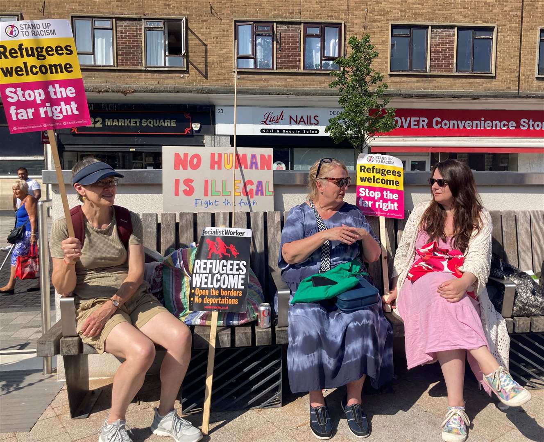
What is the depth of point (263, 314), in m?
3.035
